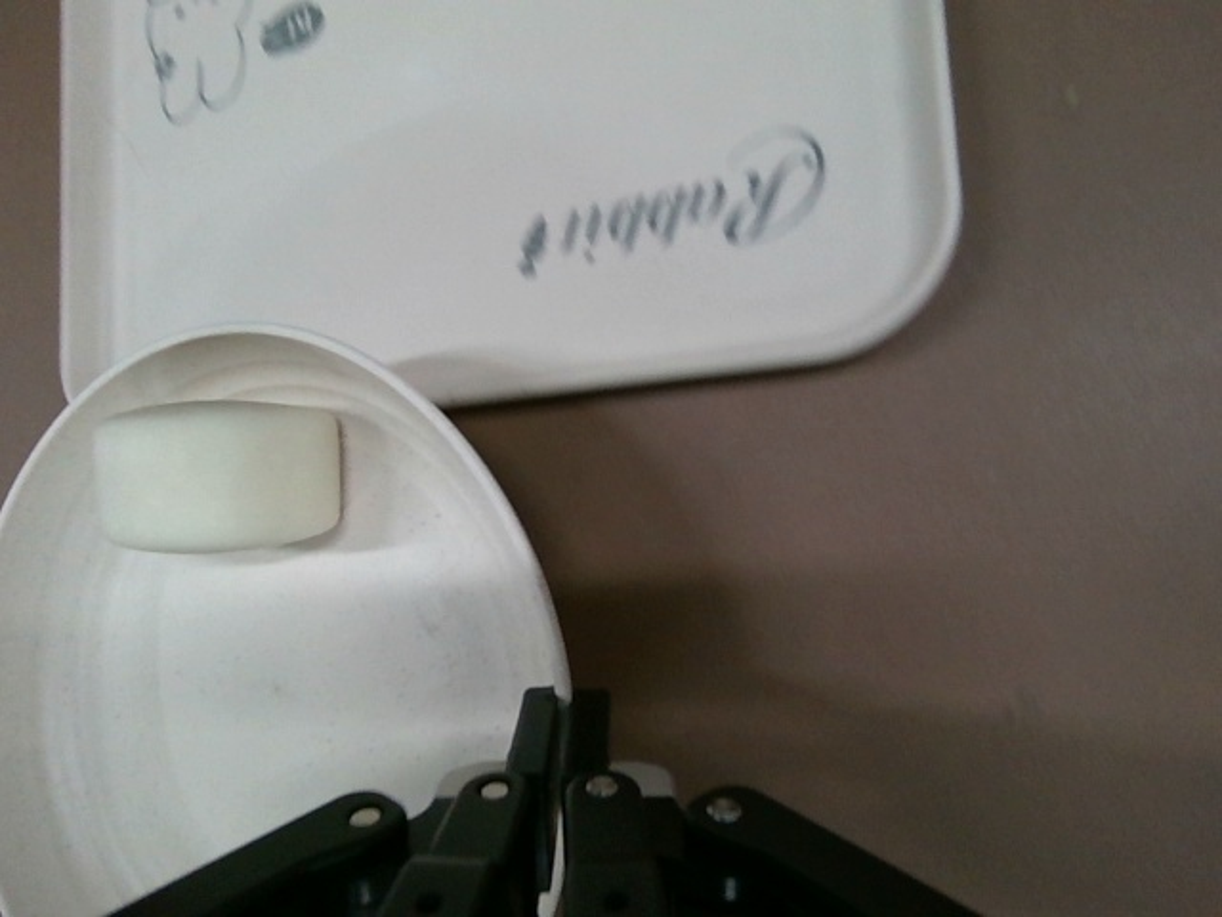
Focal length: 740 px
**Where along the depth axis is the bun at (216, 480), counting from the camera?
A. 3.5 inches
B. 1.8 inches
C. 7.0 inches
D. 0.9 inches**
C

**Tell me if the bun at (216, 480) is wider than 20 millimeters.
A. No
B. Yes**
B

